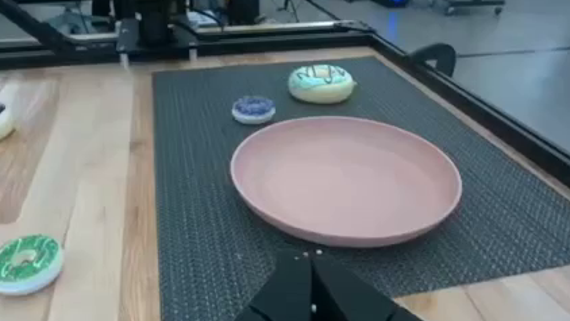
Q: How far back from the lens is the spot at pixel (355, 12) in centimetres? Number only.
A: 371.7
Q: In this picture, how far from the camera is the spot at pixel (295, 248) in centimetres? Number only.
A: 33.1
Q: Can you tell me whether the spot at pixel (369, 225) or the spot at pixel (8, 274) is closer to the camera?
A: spot at pixel (8, 274)
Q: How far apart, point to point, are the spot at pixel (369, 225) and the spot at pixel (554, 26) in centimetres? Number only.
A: 415.5
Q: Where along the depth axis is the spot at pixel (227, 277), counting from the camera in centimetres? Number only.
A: 30.4
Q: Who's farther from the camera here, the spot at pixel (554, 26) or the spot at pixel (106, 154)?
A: spot at pixel (554, 26)
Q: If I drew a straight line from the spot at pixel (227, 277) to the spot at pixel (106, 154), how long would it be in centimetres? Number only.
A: 22.1
